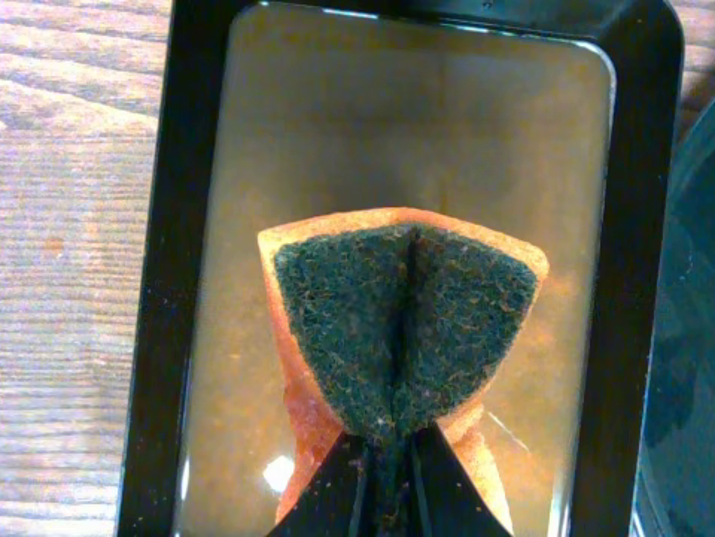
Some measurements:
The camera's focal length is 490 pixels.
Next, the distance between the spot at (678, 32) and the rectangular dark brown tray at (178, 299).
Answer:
215 mm
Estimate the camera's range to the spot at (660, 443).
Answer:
208 mm
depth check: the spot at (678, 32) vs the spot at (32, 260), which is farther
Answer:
The spot at (32, 260)
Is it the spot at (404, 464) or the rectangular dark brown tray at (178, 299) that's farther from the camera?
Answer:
The rectangular dark brown tray at (178, 299)
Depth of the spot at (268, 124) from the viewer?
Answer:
213 mm
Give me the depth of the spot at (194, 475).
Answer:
214 mm
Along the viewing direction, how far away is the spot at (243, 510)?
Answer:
214 mm
